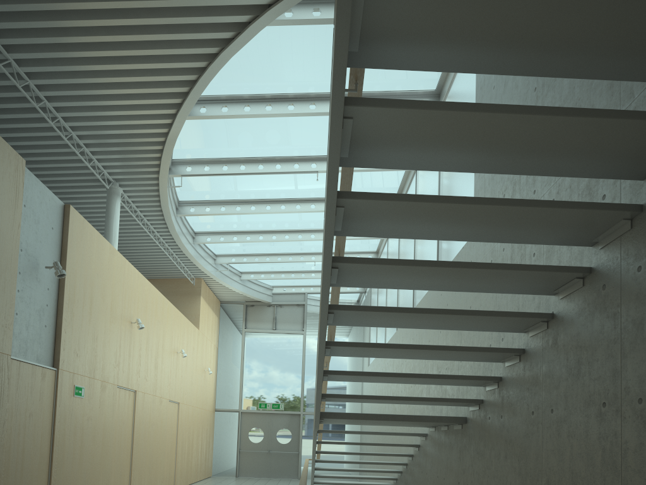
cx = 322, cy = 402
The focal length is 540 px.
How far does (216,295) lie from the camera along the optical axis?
54.5ft

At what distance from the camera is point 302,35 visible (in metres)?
6.16

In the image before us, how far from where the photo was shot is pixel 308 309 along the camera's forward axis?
17.5 meters

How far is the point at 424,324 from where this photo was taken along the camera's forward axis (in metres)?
3.91

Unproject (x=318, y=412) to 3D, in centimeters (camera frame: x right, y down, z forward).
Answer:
(-5, 9, 517)

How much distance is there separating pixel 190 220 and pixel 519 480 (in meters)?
9.81

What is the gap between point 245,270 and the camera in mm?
15624

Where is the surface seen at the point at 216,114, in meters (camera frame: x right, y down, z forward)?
(-1.45, -3.92, 7.29)

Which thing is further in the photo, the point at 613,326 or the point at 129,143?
the point at 129,143

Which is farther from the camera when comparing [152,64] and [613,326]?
[152,64]

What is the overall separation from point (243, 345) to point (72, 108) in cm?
1090

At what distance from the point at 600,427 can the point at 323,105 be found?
247 inches

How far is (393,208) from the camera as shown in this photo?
2704 millimetres

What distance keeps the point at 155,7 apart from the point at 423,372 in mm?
5230

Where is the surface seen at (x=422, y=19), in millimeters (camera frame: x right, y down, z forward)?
(350, -1351, 1888)

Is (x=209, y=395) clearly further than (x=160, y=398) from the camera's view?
Yes

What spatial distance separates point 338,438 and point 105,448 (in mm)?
9921

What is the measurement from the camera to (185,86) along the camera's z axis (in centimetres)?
624

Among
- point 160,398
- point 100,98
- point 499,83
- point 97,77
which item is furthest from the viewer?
point 160,398

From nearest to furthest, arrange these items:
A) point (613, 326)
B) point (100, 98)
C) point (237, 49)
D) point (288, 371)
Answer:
point (613, 326) → point (237, 49) → point (100, 98) → point (288, 371)

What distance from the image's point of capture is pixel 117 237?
8540 mm

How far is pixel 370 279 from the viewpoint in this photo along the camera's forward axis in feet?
11.1

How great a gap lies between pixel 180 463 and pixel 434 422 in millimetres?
8764
